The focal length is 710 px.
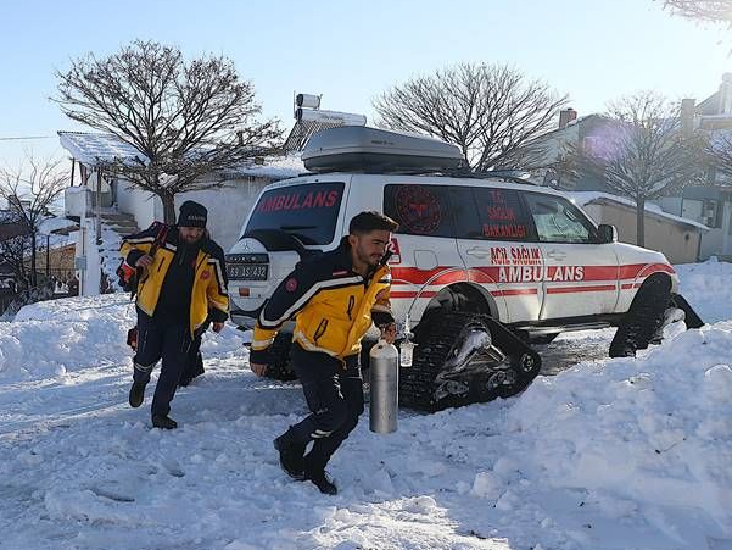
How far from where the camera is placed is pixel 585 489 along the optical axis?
423 centimetres

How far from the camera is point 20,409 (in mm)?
5934

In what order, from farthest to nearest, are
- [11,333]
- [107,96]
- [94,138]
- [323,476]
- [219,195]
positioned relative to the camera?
[94,138] > [219,195] > [107,96] > [11,333] > [323,476]

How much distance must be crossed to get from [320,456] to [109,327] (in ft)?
19.1

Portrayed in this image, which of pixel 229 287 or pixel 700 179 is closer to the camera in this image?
pixel 229 287

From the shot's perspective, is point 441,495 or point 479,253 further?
point 479,253

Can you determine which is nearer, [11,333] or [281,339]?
[281,339]

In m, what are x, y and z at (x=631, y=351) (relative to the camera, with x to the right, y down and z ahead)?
(2.88, 0.83, 7.90)

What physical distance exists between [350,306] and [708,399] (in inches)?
90.0

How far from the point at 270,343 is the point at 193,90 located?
19.2 metres

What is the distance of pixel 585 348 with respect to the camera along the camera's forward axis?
30.9 feet

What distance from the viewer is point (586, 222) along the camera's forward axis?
298 inches

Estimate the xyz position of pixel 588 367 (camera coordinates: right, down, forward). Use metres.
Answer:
(1.75, 0.73, 5.69)

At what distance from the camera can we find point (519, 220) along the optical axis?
6899 mm

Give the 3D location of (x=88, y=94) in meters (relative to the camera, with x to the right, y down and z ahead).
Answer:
(-8.27, -5.37, 20.91)

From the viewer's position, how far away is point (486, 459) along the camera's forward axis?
4.85 m

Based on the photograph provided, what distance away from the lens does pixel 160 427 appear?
16.8ft

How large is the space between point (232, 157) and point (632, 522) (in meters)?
19.8

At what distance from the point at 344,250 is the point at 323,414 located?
94cm

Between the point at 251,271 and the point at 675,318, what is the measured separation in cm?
493

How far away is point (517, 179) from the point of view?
7.03 metres

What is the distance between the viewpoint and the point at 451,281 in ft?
20.1

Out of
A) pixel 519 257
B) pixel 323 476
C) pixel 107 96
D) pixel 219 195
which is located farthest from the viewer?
pixel 219 195
